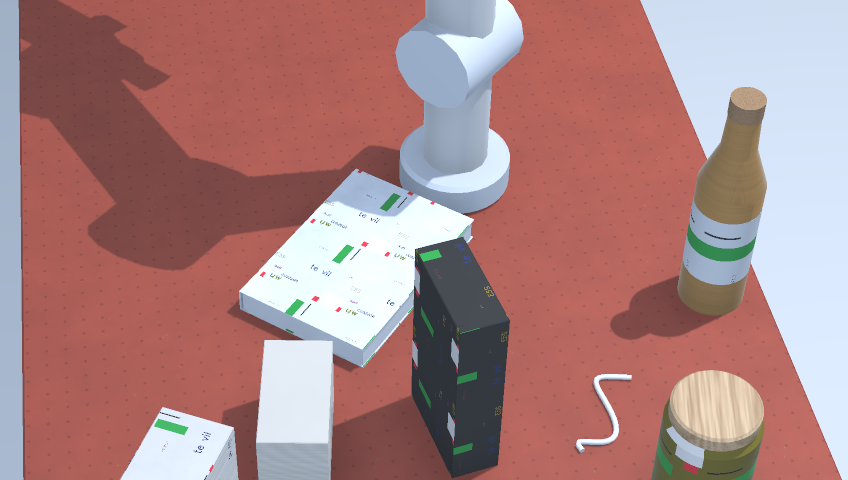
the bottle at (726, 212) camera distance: 1.49 m
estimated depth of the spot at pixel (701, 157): 1.74 m
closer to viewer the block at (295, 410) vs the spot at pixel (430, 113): the block at (295, 410)
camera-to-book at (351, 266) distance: 1.58 m
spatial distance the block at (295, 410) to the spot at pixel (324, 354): 0.06 m
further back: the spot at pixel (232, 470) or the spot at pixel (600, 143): the spot at pixel (600, 143)
